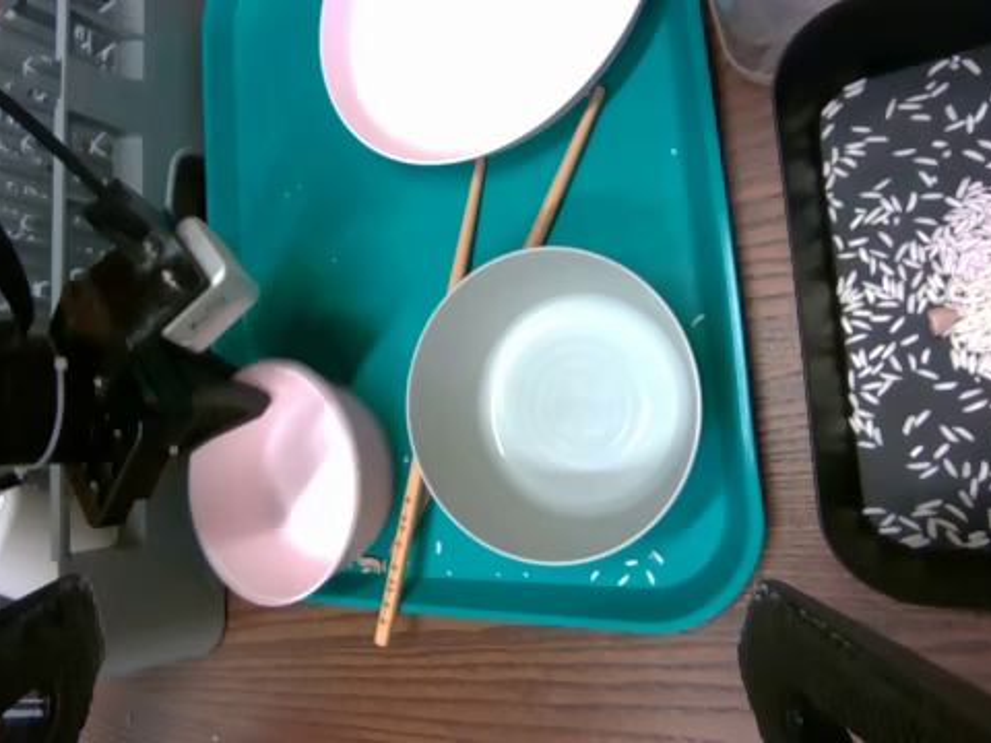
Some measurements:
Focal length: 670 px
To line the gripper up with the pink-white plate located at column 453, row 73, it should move 1.6cm to the right and 6.7cm up.
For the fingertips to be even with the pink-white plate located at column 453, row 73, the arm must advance 29.7cm.
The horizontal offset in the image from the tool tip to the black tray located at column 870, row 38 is 14.8cm to the right.
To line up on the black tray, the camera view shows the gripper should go up.
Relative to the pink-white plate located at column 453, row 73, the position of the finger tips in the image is lower.
